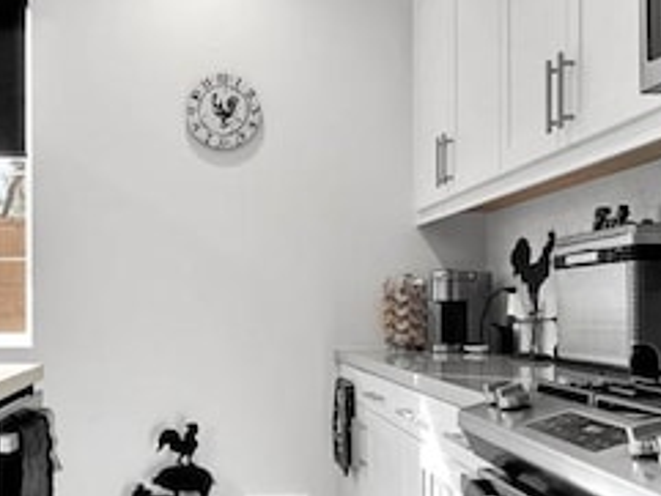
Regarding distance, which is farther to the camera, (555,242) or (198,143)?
(198,143)

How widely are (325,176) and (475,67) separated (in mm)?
1078

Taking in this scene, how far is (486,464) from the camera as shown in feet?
6.19

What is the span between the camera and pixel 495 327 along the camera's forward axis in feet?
12.8

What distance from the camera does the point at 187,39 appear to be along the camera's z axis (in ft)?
13.7

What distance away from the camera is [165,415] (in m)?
4.06

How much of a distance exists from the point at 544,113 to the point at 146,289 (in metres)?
2.02

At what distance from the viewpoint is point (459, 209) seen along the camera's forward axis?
3.64 meters

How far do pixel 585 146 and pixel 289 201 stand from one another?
190 cm

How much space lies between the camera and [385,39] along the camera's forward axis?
14.1 ft

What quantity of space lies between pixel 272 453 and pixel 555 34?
220cm

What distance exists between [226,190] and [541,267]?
143 cm

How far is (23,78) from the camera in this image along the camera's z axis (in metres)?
4.10

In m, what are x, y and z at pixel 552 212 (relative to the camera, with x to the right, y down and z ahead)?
(0.77, -0.12, 3.57)

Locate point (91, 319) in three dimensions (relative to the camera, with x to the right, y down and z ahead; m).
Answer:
(-1.01, 0.30, 4.07)

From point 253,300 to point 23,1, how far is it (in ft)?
5.16

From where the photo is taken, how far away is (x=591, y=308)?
2.65 m

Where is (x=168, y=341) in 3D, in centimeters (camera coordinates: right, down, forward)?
(-69, 40, 409)

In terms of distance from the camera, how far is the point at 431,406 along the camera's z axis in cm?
246

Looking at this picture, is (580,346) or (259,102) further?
(259,102)
